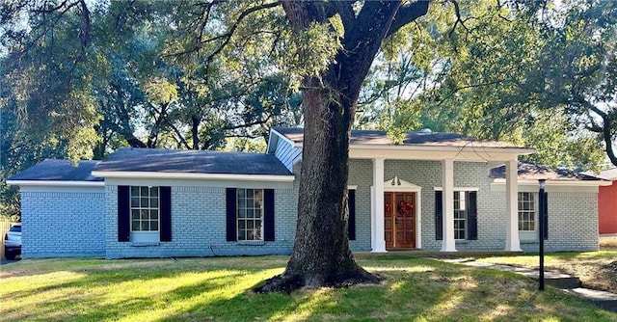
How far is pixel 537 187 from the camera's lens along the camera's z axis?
61.8 feet

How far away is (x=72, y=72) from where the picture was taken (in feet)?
37.7

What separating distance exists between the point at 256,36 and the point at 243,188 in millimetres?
5371

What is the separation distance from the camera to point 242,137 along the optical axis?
29859 millimetres

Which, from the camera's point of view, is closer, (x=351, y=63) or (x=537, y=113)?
(x=351, y=63)

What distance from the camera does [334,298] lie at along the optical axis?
27.9 feet

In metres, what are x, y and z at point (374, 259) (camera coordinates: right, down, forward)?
(1.73, 2.60, 14.40)

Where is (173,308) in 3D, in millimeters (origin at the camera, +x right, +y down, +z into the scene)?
(-1985, 2154, 8031)

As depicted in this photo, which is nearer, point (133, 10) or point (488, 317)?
point (488, 317)

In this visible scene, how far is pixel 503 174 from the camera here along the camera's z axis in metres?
19.0

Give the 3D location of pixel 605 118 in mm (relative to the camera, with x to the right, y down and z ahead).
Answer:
(6996, -1009, 12891)

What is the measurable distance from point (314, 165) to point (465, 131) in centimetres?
697

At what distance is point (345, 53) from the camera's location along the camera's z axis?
31.1 ft

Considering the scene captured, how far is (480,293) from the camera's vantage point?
929 cm

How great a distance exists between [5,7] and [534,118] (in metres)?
11.8

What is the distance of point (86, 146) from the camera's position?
14.0 meters

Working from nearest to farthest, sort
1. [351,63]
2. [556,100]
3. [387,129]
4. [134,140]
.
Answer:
1. [351,63]
2. [556,100]
3. [387,129]
4. [134,140]

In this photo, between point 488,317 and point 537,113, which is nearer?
point 488,317

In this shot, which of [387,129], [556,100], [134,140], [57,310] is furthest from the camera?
[134,140]

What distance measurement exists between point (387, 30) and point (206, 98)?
55.4ft

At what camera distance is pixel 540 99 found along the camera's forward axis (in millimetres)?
11914

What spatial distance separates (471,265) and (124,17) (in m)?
9.68

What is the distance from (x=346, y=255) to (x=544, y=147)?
11.4m
